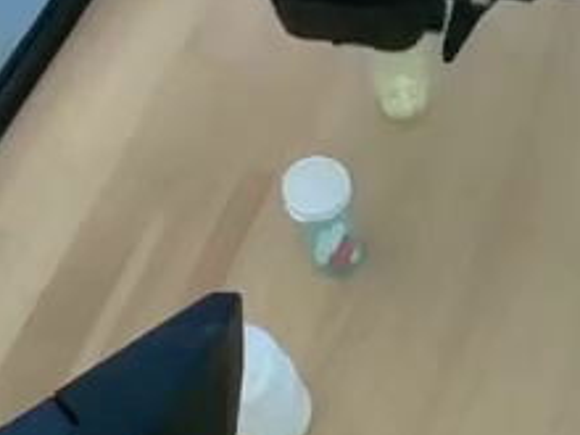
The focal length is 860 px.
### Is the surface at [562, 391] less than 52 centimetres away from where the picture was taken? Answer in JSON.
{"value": true}

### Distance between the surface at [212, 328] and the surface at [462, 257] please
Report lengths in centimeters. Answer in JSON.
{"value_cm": 29.1}

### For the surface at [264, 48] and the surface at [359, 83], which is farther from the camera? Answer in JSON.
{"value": "surface at [264, 48]"}

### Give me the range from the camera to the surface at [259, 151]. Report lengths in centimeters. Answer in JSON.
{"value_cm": 60.1}

